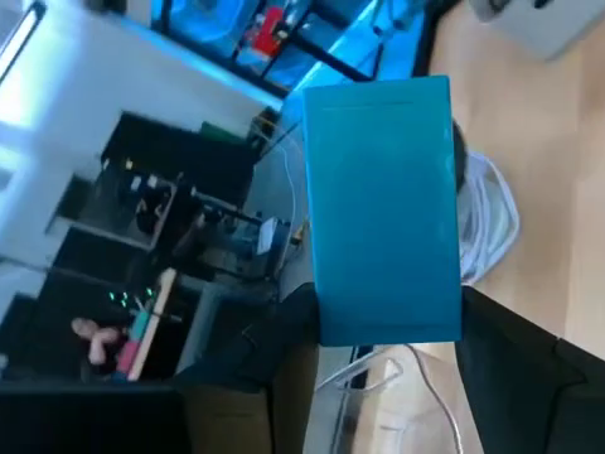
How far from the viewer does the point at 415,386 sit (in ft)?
1.303

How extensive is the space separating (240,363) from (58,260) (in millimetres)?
3866

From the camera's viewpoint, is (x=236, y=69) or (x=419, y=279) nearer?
(x=419, y=279)

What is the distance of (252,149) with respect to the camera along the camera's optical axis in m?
5.227

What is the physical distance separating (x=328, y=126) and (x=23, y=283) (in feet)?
12.678

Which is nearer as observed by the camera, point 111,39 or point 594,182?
point 594,182

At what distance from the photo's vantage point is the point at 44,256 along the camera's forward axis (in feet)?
11.276

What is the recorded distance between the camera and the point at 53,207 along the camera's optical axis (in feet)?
11.864

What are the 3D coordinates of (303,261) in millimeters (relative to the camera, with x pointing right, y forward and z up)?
(14, 3059, -258)

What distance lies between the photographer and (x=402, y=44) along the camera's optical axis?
2905 millimetres

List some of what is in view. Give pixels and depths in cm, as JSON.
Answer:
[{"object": "teal block", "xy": [383, 208], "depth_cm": 9.3}]

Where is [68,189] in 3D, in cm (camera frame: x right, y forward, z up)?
(-199.4, 372.8, 31.9)

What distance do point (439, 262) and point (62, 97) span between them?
4.721 m

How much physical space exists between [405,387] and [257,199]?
443.8 centimetres

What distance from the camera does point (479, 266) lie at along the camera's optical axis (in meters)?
0.363

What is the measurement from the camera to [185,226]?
3.498 metres

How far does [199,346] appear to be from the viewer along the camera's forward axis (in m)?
2.781

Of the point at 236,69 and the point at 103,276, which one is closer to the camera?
the point at 103,276
